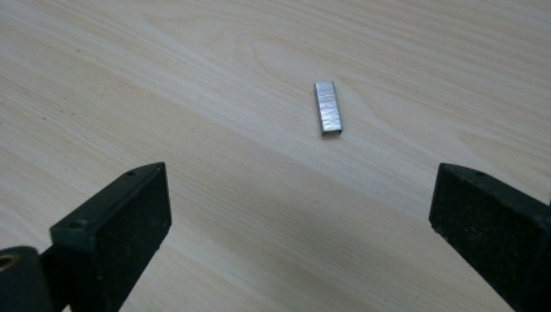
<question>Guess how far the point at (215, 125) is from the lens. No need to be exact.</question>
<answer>Approx. 7 inches</answer>
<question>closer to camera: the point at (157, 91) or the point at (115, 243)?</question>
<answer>The point at (115, 243)</answer>
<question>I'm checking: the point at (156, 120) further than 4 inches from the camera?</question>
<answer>Yes</answer>
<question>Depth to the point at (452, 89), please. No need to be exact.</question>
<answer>Approx. 7 inches</answer>
